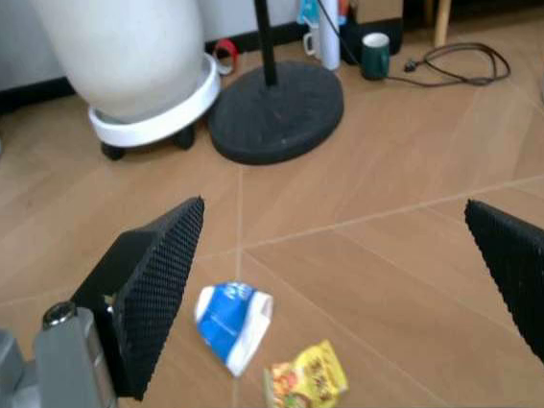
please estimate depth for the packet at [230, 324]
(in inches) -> ~19.3 in.
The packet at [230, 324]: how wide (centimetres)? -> ~11.3 cm.
